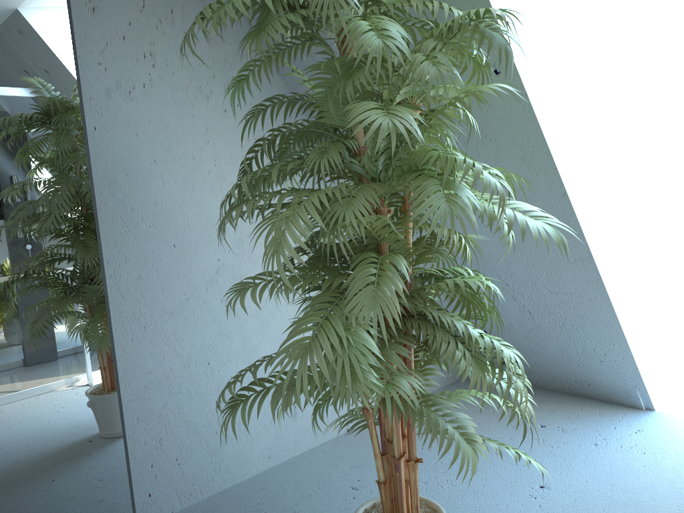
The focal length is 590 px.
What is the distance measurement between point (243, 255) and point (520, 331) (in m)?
1.54

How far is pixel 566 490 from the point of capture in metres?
2.33

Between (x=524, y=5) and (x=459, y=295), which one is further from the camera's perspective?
(x=524, y=5)

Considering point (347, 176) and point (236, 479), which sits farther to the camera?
point (236, 479)

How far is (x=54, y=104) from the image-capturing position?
2071mm

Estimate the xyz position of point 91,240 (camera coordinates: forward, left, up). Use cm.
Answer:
(217, 92, 6)

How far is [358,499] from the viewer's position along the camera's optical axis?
7.86ft

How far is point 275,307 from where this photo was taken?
273 centimetres

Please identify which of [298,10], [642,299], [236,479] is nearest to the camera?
[298,10]

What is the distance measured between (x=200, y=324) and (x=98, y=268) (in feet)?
1.57

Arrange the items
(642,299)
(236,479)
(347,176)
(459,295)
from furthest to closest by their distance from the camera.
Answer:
1. (642,299)
2. (236,479)
3. (459,295)
4. (347,176)

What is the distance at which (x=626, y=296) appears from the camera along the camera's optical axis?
2714 mm

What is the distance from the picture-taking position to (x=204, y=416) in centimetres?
249

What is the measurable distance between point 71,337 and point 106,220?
0.44 metres

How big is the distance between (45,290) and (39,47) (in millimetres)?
840

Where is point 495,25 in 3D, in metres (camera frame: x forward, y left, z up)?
(1.33, -0.34, 0.52)

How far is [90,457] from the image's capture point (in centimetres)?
219

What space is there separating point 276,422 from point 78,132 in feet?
4.95

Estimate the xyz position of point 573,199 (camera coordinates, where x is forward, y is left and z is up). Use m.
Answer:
(2.33, -0.91, 0.22)

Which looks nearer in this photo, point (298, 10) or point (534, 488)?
point (298, 10)

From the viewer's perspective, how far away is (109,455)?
2.24m

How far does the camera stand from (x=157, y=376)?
2341 millimetres

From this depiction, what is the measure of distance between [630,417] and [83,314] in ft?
8.46
